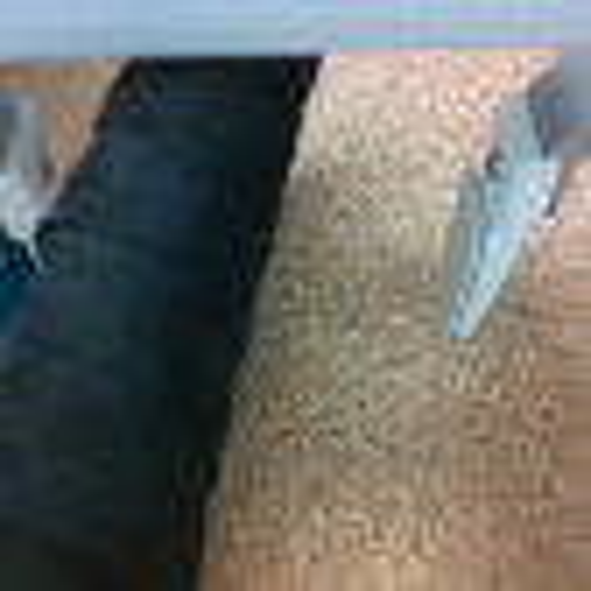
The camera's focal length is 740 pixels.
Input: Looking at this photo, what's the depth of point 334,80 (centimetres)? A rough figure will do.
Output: 35 centimetres
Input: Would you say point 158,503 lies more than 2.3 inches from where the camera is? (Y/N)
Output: Y
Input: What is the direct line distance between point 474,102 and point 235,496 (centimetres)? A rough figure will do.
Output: 19 centimetres
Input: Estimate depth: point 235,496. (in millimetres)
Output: 249 millimetres
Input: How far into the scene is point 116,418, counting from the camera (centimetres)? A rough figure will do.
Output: 8 centimetres
